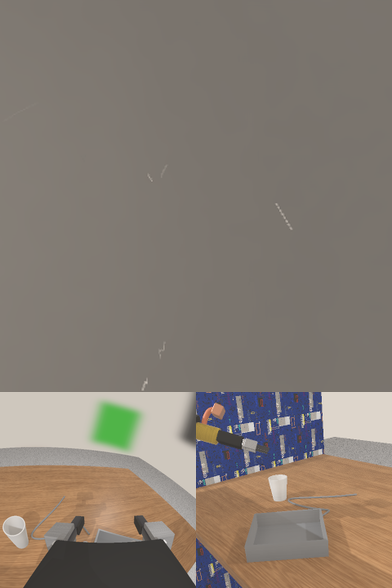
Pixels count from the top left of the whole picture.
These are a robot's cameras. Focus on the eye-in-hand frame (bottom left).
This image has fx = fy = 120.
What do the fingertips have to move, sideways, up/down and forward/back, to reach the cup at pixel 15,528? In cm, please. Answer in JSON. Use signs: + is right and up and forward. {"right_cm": -27.1, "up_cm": -9.1, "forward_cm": 9.2}
